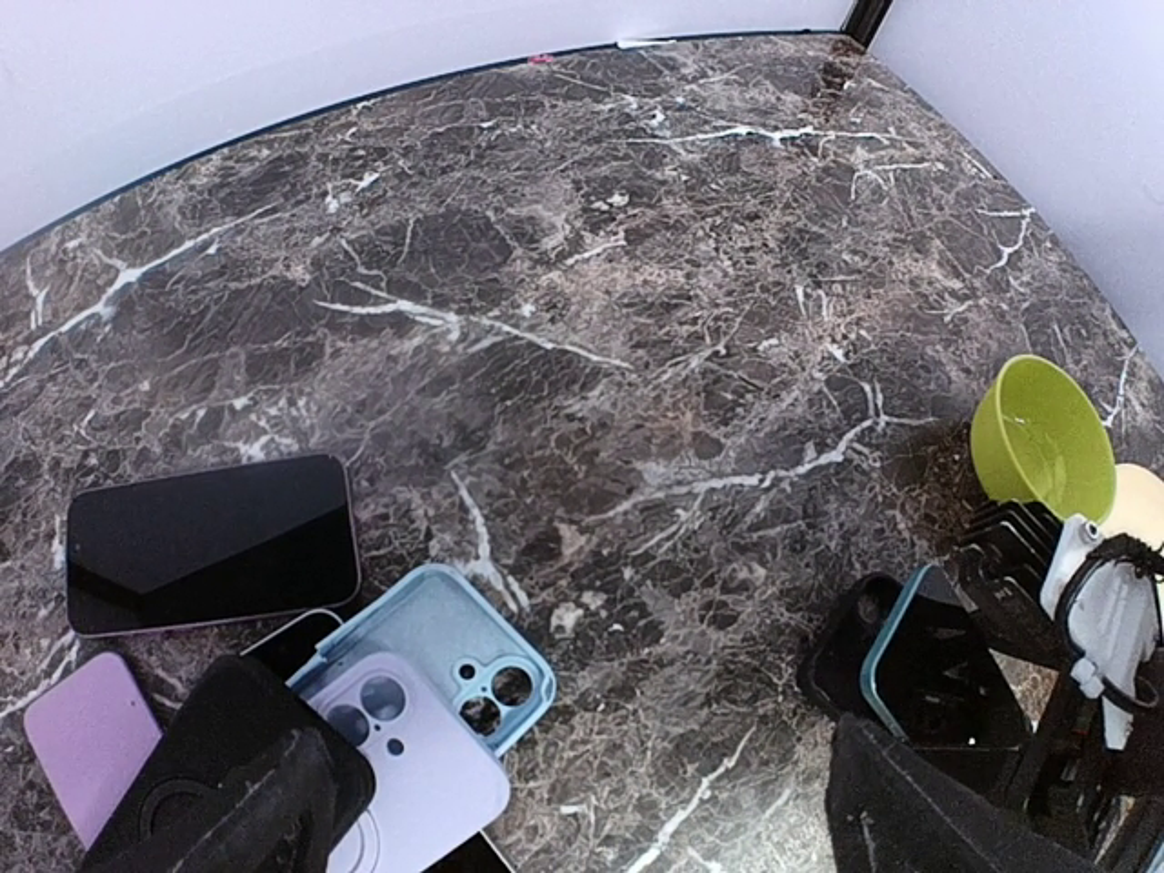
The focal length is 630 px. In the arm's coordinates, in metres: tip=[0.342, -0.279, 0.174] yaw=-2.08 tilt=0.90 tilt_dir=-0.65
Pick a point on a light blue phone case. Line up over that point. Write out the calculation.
Light blue phone case: pixel (430, 619)
Going straight down, the gripper lands at: (513, 749)
Error right in the picture ≈ -0.034 m
Error up in the picture ≈ 0.051 m
Picture right, in the arm's axes = (cos(yaw), sin(yaw)) = (cos(-2.08), sin(-2.08)) = (-0.487, -0.873)
Picture up, in the arm's axes = (-sin(yaw), cos(yaw)) = (0.873, -0.487)
Move = error right · picture right + error up · picture up = -0.034 · (-0.487, -0.873) + 0.051 · (0.873, -0.487) = (0.061, 0.005) m
Target = tip + move = (0.342, -0.279) + (0.061, 0.005) = (0.403, -0.274) m
Length of the move = √(0.061² + 0.005²) = 0.061 m
Lined up before moving (within 0.02 m)? 0.061 ≥ 0.02, so no
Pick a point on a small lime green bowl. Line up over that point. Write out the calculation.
Small lime green bowl: pixel (1041, 446)
Going straight down, the gripper lands at: (513, 749)
Error right in the picture ≈ 0.334 m
Error up in the picture ≈ 0.146 m
Picture right, in the arm's axes = (cos(yaw), sin(yaw)) = (cos(-2.08), sin(-2.08)) = (-0.487, -0.873)
Picture up, in the arm's axes = (-sin(yaw), cos(yaw)) = (0.873, -0.487)
Move = error right · picture right + error up · picture up = 0.334 · (-0.487, -0.873) + 0.146 · (0.873, -0.487) = (-0.035, -0.363) m
Target = tip + move = (0.342, -0.279) + (-0.035, -0.363) = (0.307, -0.642) m
Length of the move = √((-0.035)² + (-0.363)²) = 0.365 m
Lined up before moving (within 0.02 m)? 0.365 ≥ 0.02, so no
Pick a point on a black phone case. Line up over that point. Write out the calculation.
Black phone case: pixel (237, 713)
Going straight down, the gripper lands at: (513, 749)
Error right in the picture ≈ -0.101 m
Error up in the picture ≈ 0.006 m
Picture right, in the arm's axes = (cos(yaw), sin(yaw)) = (cos(-2.08), sin(-2.08)) = (-0.487, -0.873)
Picture up, in the arm's axes = (-sin(yaw), cos(yaw)) = (0.873, -0.487)
Move = error right · picture right + error up · picture up = -0.101 · (-0.487, -0.873) + 0.006 · (0.873, -0.487) = (0.054, 0.085) m
Target = tip + move = (0.342, -0.279) + (0.054, 0.085) = (0.396, -0.194) m
Length of the move = √(0.054² + 0.085²) = 0.101 m
Lined up before moving (within 0.02 m)? 0.101 ≥ 0.02, so no
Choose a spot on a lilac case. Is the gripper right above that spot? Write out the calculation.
Lilac case: pixel (91, 728)
Going straight down, the gripper lands at: (513, 749)
Error right in the picture ≈ -0.187 m
Error up in the picture ≈ -0.014 m, ignoring height (the point only appears above the landing spot because of the viewpoint)
Picture right, in the arm's axes = (cos(yaw), sin(yaw)) = (cos(-2.08), sin(-2.08)) = (-0.487, -0.873)
Picture up, in the arm's axes = (-sin(yaw), cos(yaw)) = (0.873, -0.487)
Move = error right · picture right + error up · picture up = -0.187 · (-0.487, -0.873) + (-0.014) · (0.873, -0.487) = (0.079, 0.170) m
Target = tip + move = (0.342, -0.279) + (0.079, 0.170) = (0.421, -0.109) m
Length of the move = √(0.079² + 0.170²) = 0.187 m
Lined up (within 0.02 m)? 0.187 ≥ 0.02, so no
